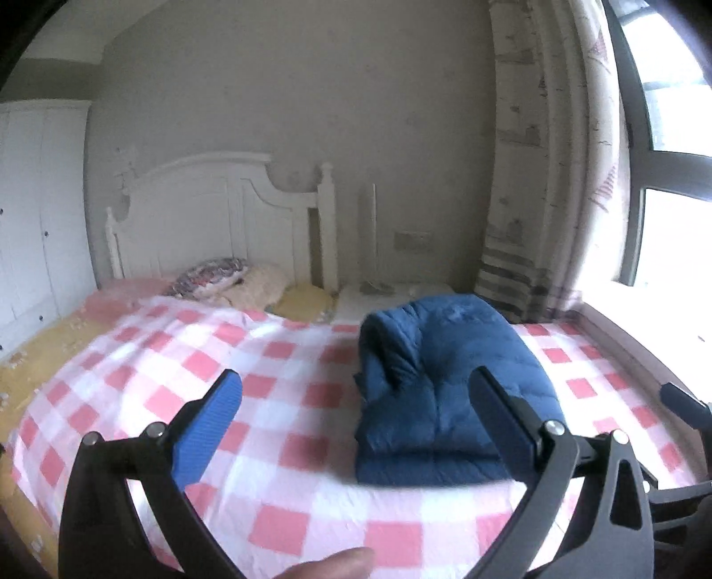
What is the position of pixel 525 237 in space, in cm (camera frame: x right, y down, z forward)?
(58.9, -18.6, 80.0)

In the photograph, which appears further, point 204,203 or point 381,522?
point 204,203

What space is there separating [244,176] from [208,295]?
22.84 inches

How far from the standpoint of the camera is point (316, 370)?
459mm

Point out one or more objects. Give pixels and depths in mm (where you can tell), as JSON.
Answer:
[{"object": "white headboard", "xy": [213, 214], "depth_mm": 1180}, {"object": "jacket", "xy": [444, 391], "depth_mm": 240}, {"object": "patterned curtain", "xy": [547, 156]}, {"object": "white wardrobe", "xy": [31, 214]}]

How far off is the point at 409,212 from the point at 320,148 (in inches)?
18.83

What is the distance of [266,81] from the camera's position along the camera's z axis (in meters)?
0.969

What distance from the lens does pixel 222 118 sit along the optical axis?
103.4cm

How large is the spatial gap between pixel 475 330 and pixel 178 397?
0.449 meters

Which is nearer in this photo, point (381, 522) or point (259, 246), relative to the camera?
point (381, 522)

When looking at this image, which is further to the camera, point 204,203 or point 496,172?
point 204,203

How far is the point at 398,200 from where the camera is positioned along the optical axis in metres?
1.130

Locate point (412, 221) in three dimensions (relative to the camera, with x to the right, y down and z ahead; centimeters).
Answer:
(25.3, -30.7, 115.7)

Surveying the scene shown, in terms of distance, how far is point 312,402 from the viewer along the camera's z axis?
1.255 ft

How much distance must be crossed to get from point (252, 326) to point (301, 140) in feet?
2.923

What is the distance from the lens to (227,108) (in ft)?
3.337

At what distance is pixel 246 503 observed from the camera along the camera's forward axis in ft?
0.705

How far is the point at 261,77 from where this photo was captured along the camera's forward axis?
961 mm
